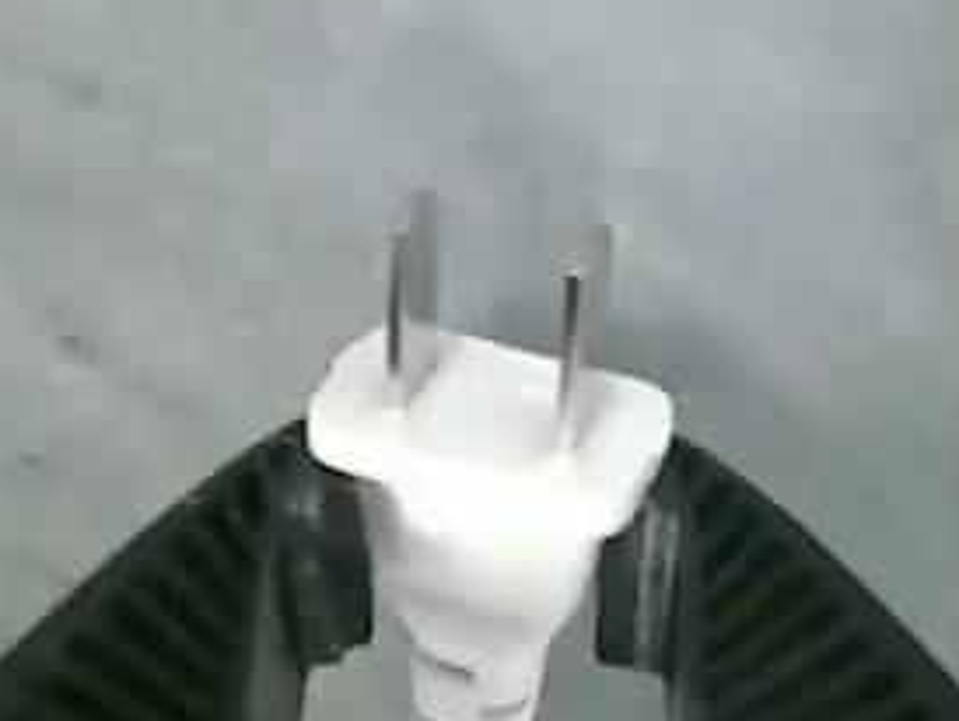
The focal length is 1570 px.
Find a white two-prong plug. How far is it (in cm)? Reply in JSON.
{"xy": [498, 460], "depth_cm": 10.7}
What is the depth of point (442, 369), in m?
0.114
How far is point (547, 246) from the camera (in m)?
0.140
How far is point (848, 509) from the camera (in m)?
0.157
